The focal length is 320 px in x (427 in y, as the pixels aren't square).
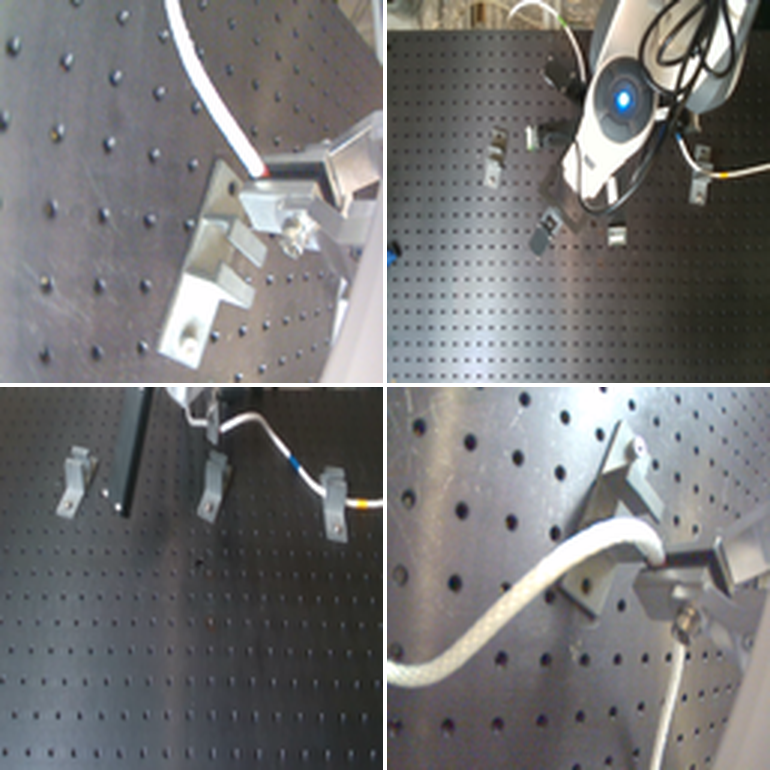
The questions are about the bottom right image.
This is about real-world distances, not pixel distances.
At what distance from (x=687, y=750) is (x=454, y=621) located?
0.198m

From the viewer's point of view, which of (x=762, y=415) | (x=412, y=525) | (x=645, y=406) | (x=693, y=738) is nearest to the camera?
(x=412, y=525)

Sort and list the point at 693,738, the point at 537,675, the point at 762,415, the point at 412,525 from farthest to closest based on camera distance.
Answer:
the point at 762,415
the point at 693,738
the point at 537,675
the point at 412,525

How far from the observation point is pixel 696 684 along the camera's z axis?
23.6 centimetres

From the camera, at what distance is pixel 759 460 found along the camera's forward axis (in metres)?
0.315

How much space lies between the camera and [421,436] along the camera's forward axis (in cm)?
13.1

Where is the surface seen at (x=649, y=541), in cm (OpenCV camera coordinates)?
(2.7, -1.2, 12.2)

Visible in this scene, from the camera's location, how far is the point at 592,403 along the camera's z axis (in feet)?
0.561

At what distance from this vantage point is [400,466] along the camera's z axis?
0.113 meters

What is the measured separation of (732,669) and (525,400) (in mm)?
251

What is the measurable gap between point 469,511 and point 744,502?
0.874 feet

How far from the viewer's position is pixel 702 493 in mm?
237

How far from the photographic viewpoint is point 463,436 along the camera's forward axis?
129 millimetres

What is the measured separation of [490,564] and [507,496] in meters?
0.026

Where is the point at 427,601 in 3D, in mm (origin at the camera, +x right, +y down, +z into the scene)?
(-65, 6, 122)

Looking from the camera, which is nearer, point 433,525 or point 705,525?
point 433,525

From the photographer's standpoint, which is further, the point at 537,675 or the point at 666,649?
the point at 666,649

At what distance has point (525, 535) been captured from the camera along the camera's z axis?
0.489ft

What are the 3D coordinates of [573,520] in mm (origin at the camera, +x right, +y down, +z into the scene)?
(-4, -24, 165)

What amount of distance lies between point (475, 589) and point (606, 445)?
9.8 centimetres

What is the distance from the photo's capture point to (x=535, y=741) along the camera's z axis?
15.3 centimetres

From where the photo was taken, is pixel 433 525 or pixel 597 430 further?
pixel 597 430

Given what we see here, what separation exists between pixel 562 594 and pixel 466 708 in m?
0.064
